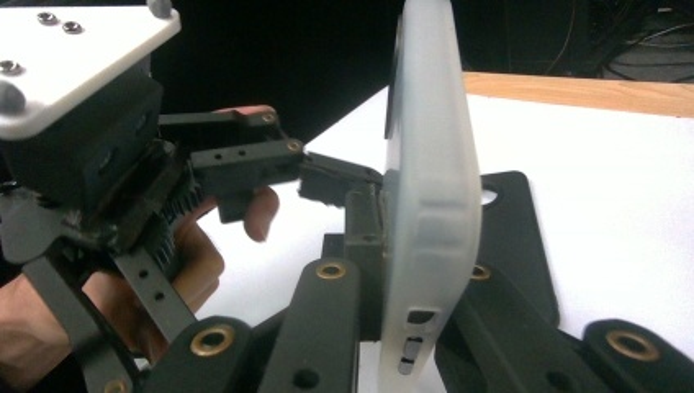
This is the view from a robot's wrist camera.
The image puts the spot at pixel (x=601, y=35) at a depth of 142 centimeters.
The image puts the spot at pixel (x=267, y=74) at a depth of 105 centimeters.
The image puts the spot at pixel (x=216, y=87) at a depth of 96 centimeters.
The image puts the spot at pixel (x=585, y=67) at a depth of 141 centimeters.
